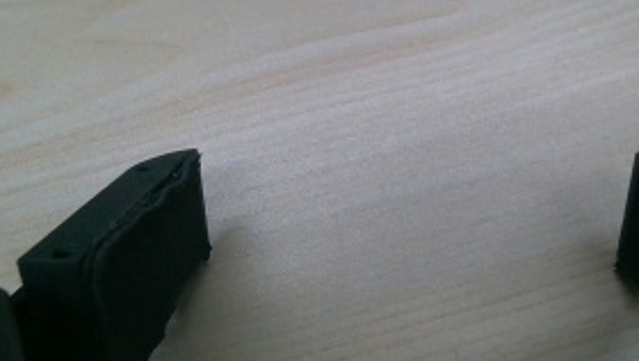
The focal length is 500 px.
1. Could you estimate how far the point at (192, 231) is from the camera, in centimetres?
About 8.8 cm
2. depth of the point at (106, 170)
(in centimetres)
About 11.5 cm
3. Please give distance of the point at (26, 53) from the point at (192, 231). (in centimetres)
About 7.9 cm
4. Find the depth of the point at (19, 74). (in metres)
About 0.129 m
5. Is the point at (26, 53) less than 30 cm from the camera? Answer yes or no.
Yes
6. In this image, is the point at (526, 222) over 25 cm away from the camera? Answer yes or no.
No
